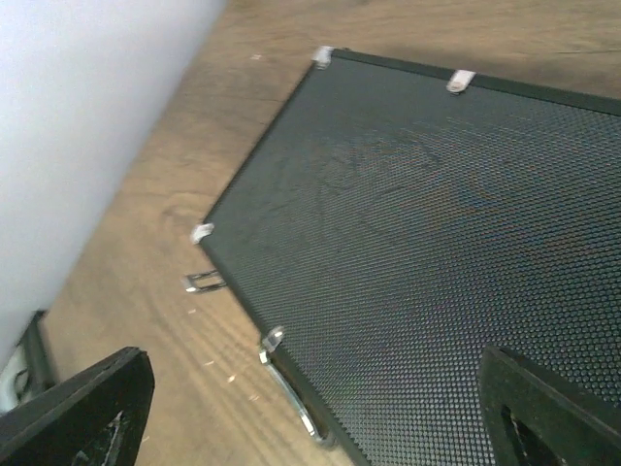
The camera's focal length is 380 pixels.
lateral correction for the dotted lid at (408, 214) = right
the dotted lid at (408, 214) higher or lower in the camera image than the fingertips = higher
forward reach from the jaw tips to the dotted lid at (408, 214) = 12.3 cm
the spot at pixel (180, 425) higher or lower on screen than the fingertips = lower
